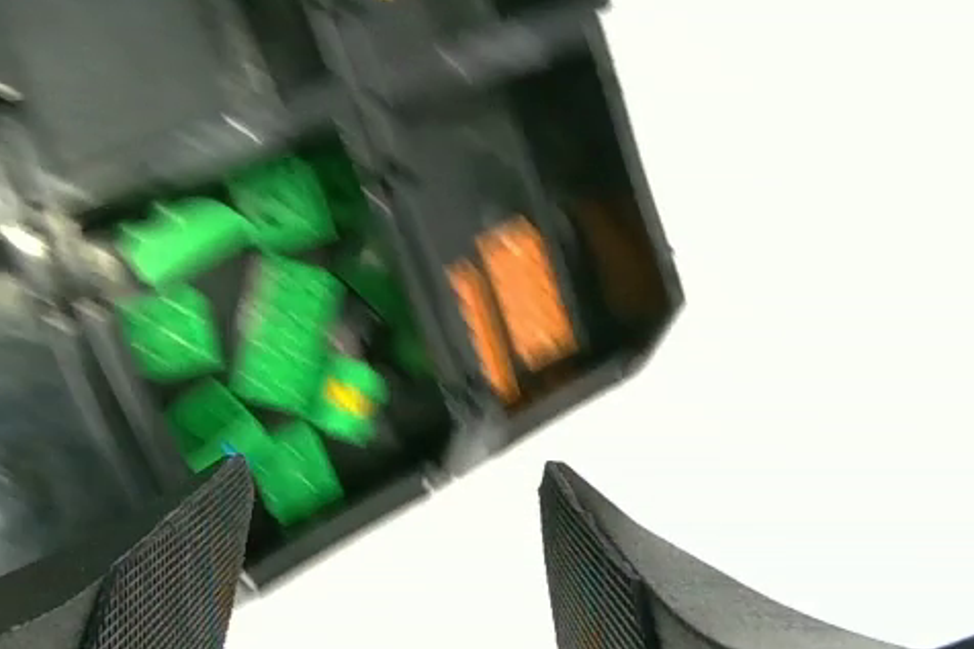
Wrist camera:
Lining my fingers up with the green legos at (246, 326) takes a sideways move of 0.073 m to the left.
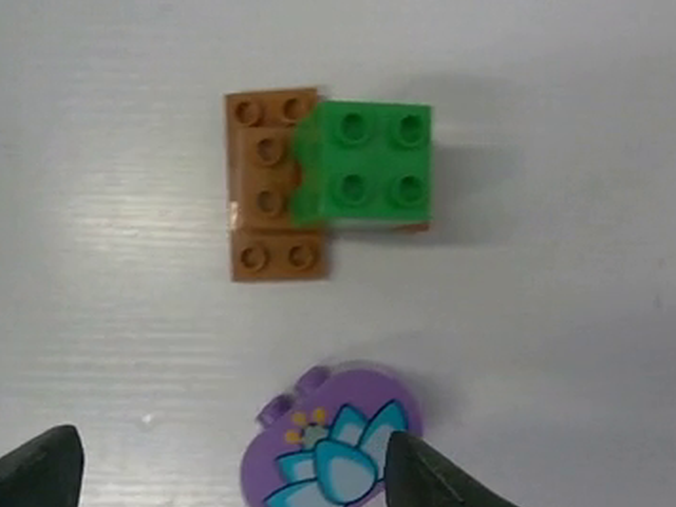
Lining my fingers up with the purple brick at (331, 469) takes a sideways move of 0.029 m to the right.
